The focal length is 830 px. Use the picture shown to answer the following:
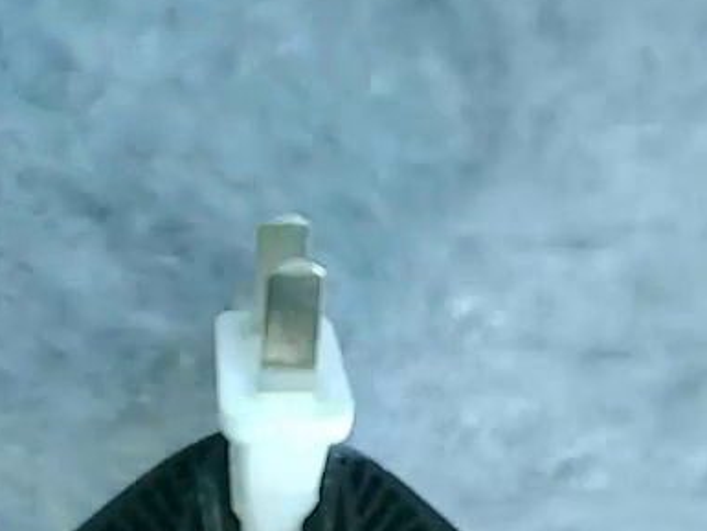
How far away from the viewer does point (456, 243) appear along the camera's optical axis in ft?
0.37

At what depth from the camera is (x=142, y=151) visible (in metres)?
0.10

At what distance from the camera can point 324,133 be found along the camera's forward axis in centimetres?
10.3

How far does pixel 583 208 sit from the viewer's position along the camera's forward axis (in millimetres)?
110

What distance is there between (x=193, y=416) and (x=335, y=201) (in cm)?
4.3

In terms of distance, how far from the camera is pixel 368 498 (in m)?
0.11

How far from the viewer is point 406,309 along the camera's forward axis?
11.8cm

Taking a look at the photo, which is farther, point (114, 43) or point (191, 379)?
point (191, 379)

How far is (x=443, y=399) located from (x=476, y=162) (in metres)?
0.04

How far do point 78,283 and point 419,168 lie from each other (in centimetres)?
4.9

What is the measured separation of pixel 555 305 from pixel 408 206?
2.7 centimetres

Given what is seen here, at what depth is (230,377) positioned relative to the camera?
0.320 feet

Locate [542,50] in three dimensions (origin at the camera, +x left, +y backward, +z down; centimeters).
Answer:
(-2.2, -9.9, -2.5)

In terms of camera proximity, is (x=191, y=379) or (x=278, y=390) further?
(x=191, y=379)

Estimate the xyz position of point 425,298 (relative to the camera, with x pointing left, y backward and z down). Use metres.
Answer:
(-0.010, -0.117, 0.005)

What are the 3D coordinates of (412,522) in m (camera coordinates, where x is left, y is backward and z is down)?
(-0.008, -0.105, 0.033)

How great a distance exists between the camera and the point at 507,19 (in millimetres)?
97

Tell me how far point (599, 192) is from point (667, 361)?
0.03 meters

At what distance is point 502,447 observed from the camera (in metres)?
0.13

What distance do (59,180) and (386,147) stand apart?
4.2 cm

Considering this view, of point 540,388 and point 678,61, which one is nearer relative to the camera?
point 678,61
